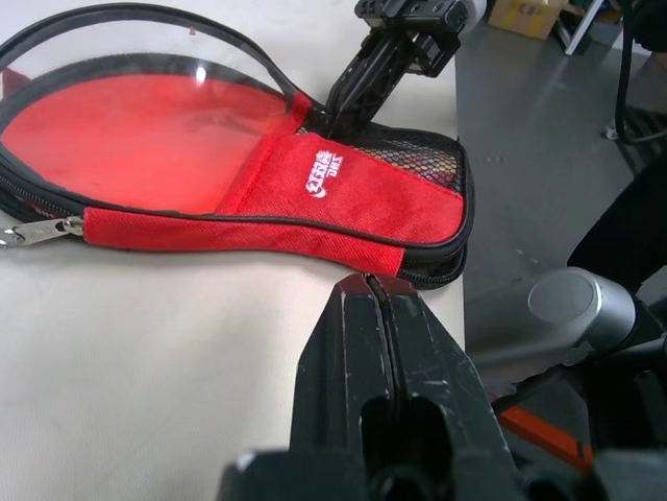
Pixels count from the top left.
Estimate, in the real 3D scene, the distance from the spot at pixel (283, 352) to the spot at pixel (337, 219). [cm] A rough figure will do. 7 centimetres
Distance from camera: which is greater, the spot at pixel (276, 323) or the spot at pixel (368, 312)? the spot at pixel (276, 323)
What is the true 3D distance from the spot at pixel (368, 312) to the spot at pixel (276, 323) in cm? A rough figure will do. 11 centimetres
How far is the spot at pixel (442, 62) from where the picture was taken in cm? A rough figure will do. 25 centimetres
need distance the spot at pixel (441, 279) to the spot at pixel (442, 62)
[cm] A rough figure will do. 14 centimetres
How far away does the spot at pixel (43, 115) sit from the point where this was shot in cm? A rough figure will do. 22 centimetres
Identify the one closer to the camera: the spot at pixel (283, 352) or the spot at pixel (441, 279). the spot at pixel (283, 352)
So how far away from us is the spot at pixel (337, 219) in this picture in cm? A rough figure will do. 20 centimetres
